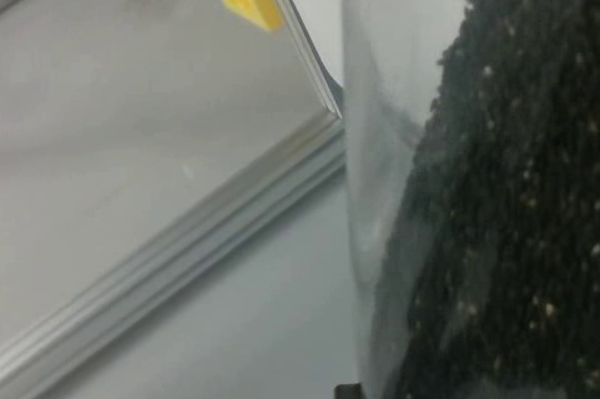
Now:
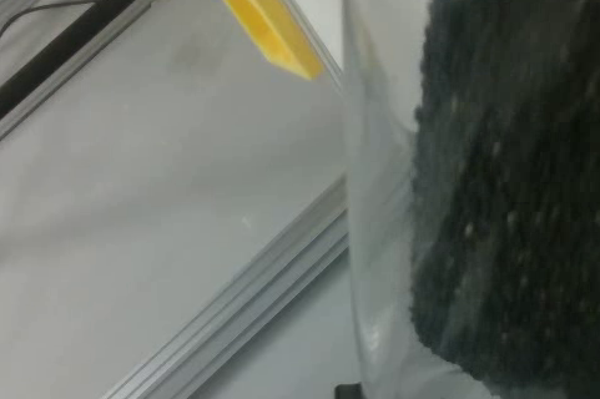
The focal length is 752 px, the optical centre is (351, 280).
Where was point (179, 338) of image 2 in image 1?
[110, 279]
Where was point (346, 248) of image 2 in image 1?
[288, 206]
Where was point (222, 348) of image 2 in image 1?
[154, 293]
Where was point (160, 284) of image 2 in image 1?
[93, 225]
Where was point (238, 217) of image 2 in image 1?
[180, 165]
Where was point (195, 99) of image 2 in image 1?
[144, 42]
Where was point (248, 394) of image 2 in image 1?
[178, 340]
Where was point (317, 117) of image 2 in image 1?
[269, 74]
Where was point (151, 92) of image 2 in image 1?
[98, 30]
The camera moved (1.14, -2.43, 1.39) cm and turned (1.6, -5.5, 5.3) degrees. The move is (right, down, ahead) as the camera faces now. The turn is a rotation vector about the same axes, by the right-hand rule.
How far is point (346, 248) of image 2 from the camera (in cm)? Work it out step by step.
Same point in image 1: (288, 206)
Lens distortion: small
With the camera's turn undone = (288, 206) rotated by (-1.6, 5.5, -5.3) degrees = (355, 230)
Disparity in y = 230 − 248 = -18 px
Pixels from centre = 230 − 280 = -50 px
Depth = (focal length × move down − pixels from centre × move ahead) ÷ disparity = (752 × (-2.43) − (-50) × 1.39) ÷ (-18) = (-1827.36 − (-69.5)) ÷ (-18) = -1757.86 ÷ (-18) = 97.7 cm
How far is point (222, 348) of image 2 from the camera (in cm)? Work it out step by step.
Same point in image 1: (154, 293)
Lens distortion: small
With the camera's turn undone = (154, 293) rotated by (-1.6, 5.5, -5.3) degrees = (232, 328)
Disparity in y = 328 − 348 = -20 px
Pixels from centre = 328 − 280 = 48 px
Depth = (focal length × move down − pixels from centre × move ahead) ÷ disparity = (752 × (-2.43) − 48 × 1.39) ÷ (-20) = (-1827.36 − 66.72) ÷ (-20) = -1894.08 ÷ (-20) = 94.7 cm
